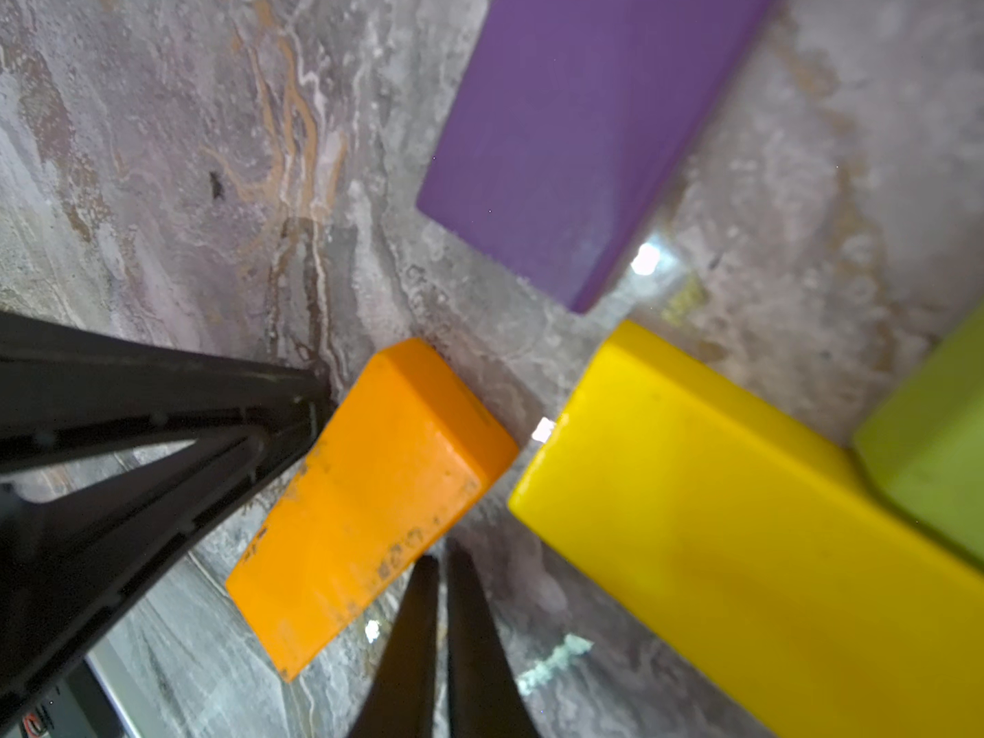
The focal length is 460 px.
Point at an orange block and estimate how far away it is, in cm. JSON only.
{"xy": [412, 450], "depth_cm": 7.9}
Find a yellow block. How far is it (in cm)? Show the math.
Position in the image: (719, 516)
Edge pixels: (729, 694), (877, 504)
Apparent size = √((877 − 729)² + (694 − 504)²) = 241 px
Real size ≈ 3.0 cm
Depth = focal length × real size / apparent size = 460 × 3.0 / 241 = 5.7 cm
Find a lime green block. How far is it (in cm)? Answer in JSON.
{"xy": [975, 447], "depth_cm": 4.4}
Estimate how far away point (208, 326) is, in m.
0.127
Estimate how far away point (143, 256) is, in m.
0.137
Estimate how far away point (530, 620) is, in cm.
9.1
